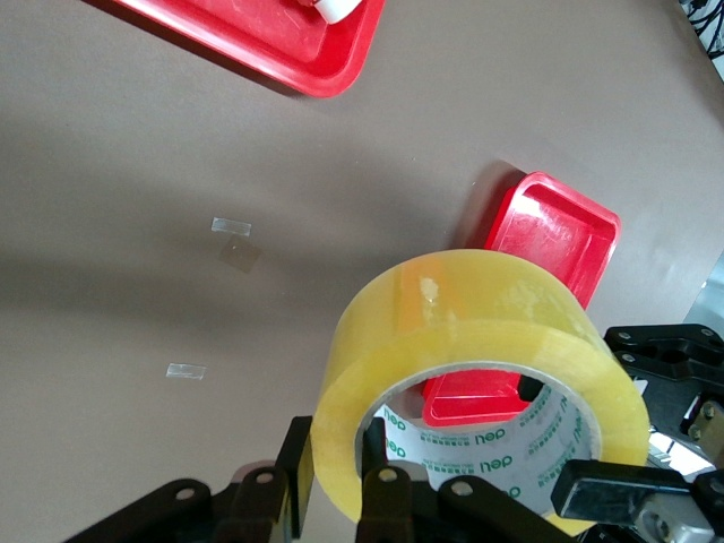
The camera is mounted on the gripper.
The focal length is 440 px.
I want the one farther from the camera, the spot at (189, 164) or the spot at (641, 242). spot at (641, 242)
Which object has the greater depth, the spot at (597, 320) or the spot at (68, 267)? spot at (597, 320)
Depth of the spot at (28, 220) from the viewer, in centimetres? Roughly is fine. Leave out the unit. 28
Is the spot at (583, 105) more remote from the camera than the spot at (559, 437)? Yep.
